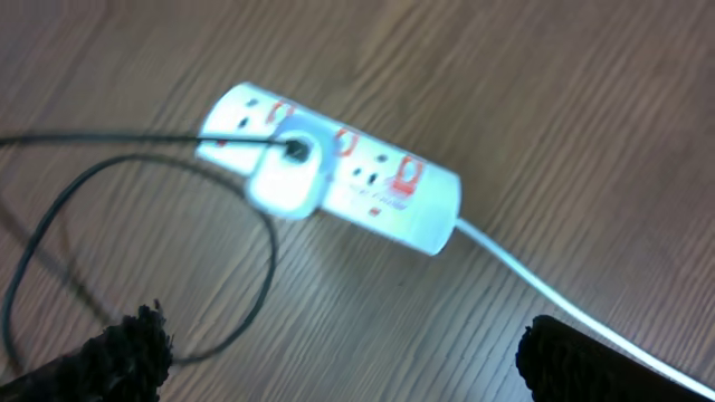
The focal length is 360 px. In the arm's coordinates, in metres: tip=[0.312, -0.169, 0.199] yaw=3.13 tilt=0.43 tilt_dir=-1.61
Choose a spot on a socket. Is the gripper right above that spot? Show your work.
Socket: pixel (374, 195)
Going straight down, the gripper lands at: (352, 241)
Gap right in the image: about 0.016 m
Gap up in the image: about 0.037 m
Image right, in the arm's axes = (cos(yaw), sin(yaw)) = (cos(3.13), sin(3.13)) = (-1.000, 0.012)
Image up, in the arm's axes = (-sin(yaw), cos(yaw)) = (-0.012, -1.000)
Move = gap right * image right + gap up * image up = 0.016 * (-1.000, 0.012) + 0.037 * (-0.012, -1.000) = (-0.016, -0.037) m
Goal = tip + move = (0.312, -0.169) + (-0.016, -0.037) = (0.296, -0.206) m
Length of the move = sqrt((-0.016)^2 + (-0.037)^2) = 0.040 m
Lined up (within 0.02 m)? 0.040 >= 0.02, so no
